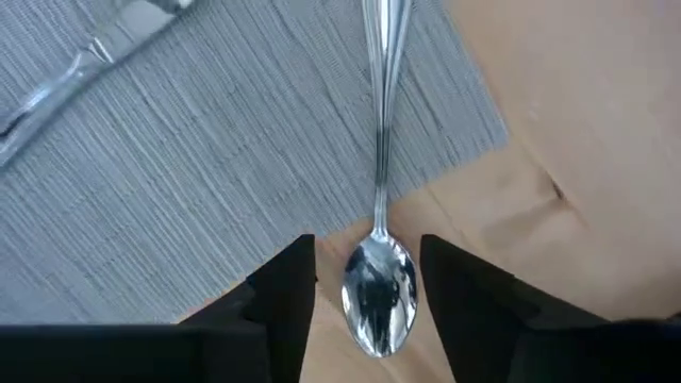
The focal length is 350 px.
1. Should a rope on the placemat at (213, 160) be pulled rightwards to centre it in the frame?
yes
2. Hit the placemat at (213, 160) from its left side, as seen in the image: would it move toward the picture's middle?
yes
